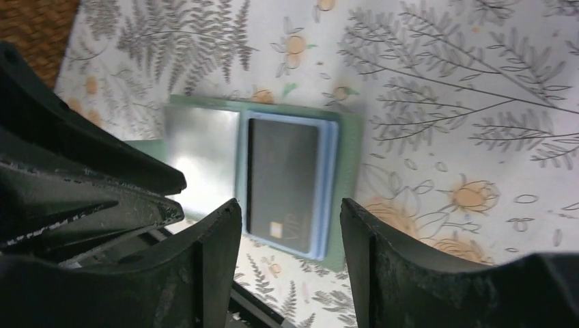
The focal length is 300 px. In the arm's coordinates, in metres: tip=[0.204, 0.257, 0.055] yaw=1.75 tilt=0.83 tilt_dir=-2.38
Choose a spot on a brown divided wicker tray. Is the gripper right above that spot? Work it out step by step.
Brown divided wicker tray: at (35, 20)
Spot straight below the gripper: (325, 185)
Offset right in the image ≈ -0.285 m
Offset up in the image ≈ 0.128 m
Image right, in the arm's axes = (cos(yaw), sin(yaw)) = (cos(1.75), sin(1.75)) = (-0.178, 0.984)
Image up, in the arm's axes = (-sin(yaw), cos(yaw)) = (-0.984, -0.178)
Move = offset right × image right + offset up × image up = -0.285 × (-0.178, 0.984) + 0.128 × (-0.984, -0.178) = (-0.075, -0.303) m
Goal = tip + move = (0.204, 0.257) + (-0.075, -0.303) = (0.129, -0.046) m
Length of the move = √((-0.075)² + (-0.303)²) = 0.312 m
Lined up (within 0.02 m)? 0.312 ≥ 0.02, so no
